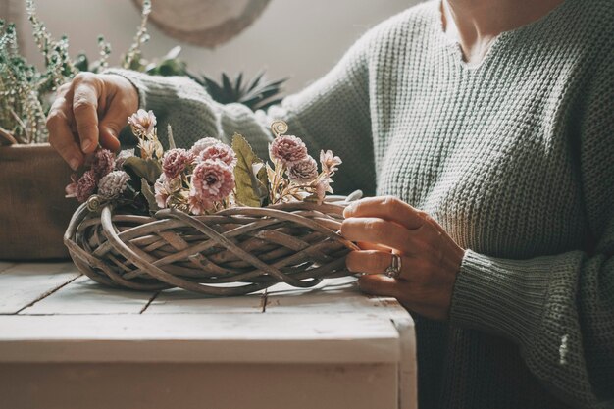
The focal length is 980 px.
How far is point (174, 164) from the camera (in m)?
0.970
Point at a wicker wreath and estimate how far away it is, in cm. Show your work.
Pixel: (211, 247)
Edge pixels: (70, 249), (354, 245)
Size in the image = sqrt((354 - 70)^2 + (249 - 245)^2) = 284 px
Real size: about 28.0 cm
Distance = focal length * real size / size in the image = 980 * 28.0 / 284 = 96.6 cm
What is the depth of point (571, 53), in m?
1.136
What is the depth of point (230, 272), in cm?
96.7
